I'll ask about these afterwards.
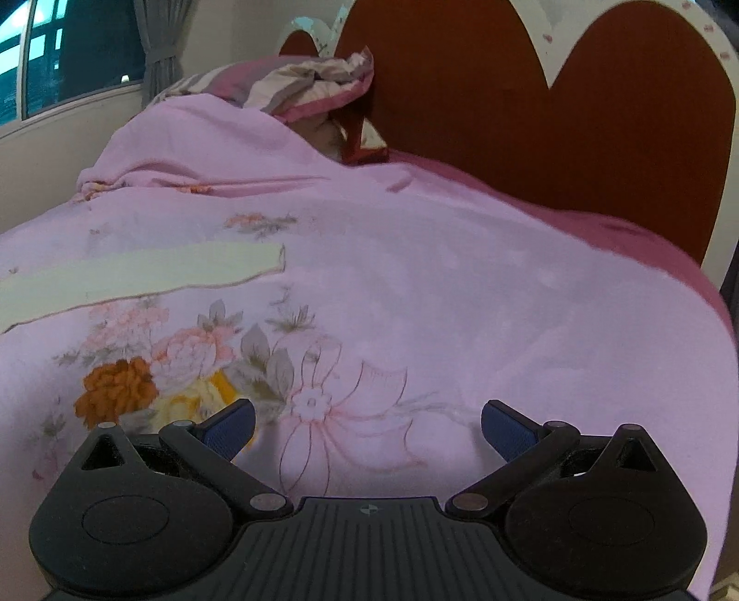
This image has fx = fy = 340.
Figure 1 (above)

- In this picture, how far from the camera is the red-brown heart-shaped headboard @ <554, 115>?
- 44.8 cm
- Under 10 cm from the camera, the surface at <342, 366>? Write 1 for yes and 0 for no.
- 0
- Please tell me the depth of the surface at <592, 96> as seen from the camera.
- 37.9 cm
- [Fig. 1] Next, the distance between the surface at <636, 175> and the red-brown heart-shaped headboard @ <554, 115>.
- 17.0 cm
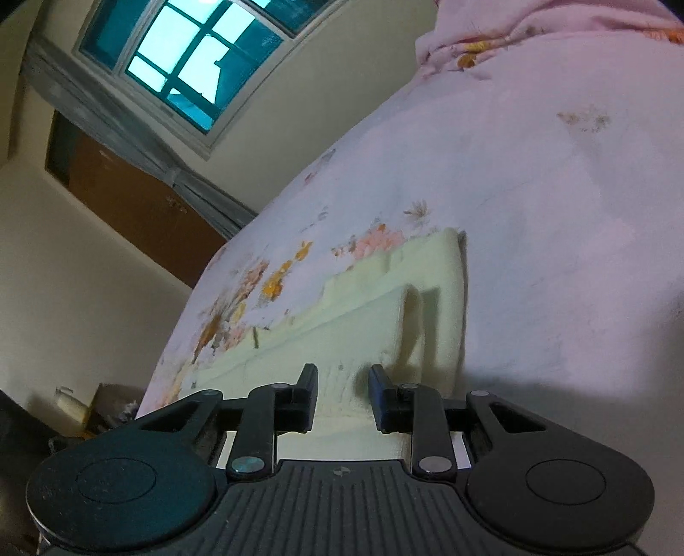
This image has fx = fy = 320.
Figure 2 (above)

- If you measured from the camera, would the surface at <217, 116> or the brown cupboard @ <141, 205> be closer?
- the surface at <217, 116>
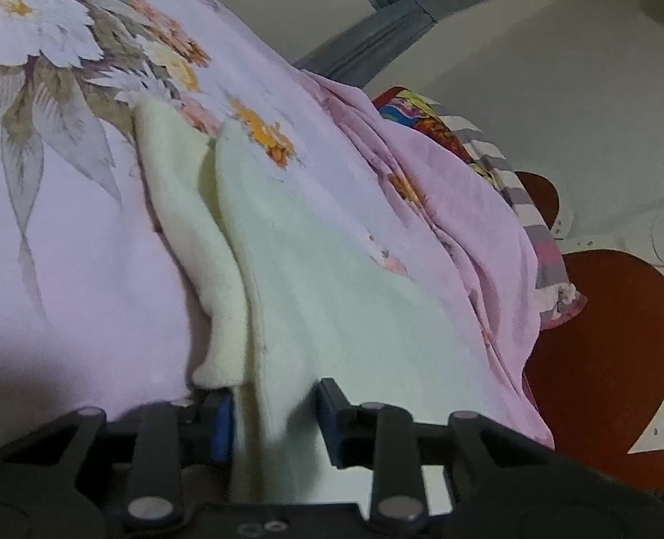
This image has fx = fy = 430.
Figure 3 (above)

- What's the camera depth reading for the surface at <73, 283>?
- 10.1 cm
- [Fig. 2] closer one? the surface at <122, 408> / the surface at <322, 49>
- the surface at <322, 49>
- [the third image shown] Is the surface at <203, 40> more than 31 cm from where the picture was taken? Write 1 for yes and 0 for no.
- 1
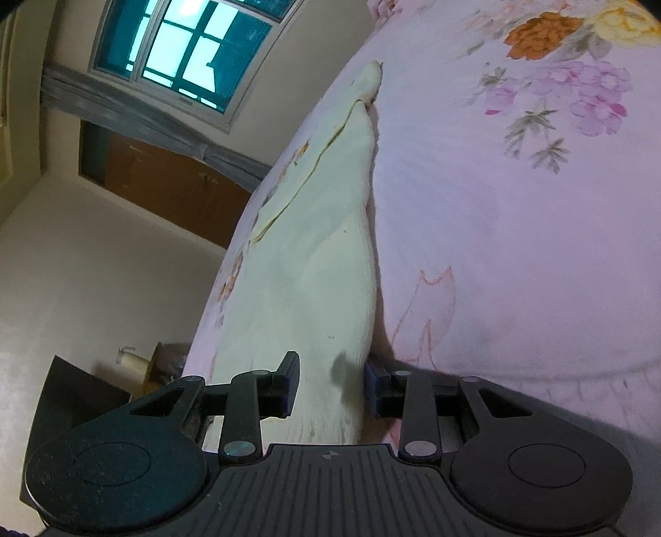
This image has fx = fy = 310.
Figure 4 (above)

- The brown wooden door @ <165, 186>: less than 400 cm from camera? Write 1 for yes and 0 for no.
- 1
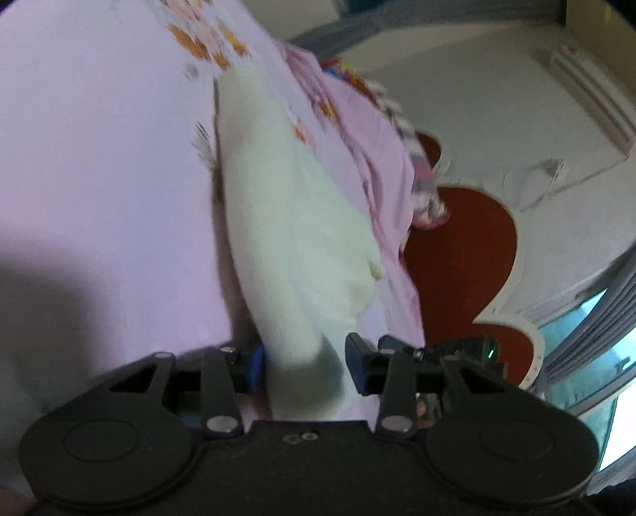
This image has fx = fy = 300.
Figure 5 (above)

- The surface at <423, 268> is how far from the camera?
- 118.2 cm
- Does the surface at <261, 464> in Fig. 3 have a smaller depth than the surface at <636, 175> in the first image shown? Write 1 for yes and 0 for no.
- 1
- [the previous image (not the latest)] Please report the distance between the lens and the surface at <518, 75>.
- 12.3 cm
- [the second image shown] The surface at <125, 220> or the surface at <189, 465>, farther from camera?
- the surface at <125, 220>
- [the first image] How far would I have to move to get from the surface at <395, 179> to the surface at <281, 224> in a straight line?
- 22.4 cm
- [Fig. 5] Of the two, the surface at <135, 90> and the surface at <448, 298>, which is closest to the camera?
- the surface at <135, 90>
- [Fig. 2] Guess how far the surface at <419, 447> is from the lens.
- 6.3 cm
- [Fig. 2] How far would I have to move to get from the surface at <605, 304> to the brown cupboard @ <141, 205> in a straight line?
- 256.1 cm
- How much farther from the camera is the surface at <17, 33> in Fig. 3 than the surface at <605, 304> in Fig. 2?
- 2.6 cm
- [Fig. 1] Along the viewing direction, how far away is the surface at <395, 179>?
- 53.5 cm
